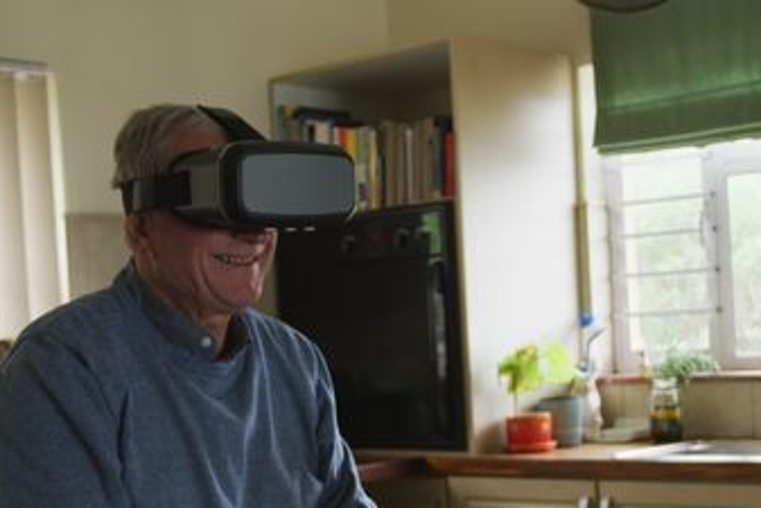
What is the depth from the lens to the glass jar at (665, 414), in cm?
404.3
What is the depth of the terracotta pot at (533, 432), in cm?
385.0
